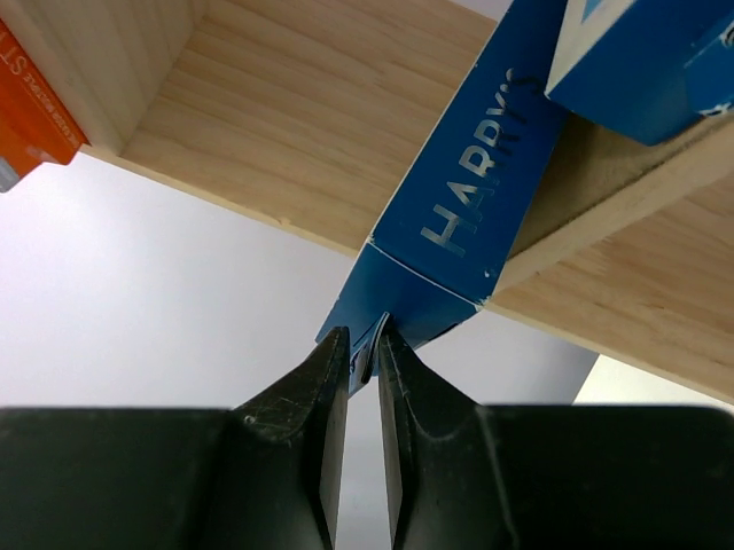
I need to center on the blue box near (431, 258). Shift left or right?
Looks like right.
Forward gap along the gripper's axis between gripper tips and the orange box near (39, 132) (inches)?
Estimated 3.9 in.
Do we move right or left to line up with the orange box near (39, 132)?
I'm going with left.
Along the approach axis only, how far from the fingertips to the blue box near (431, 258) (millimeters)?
It's 6 mm.
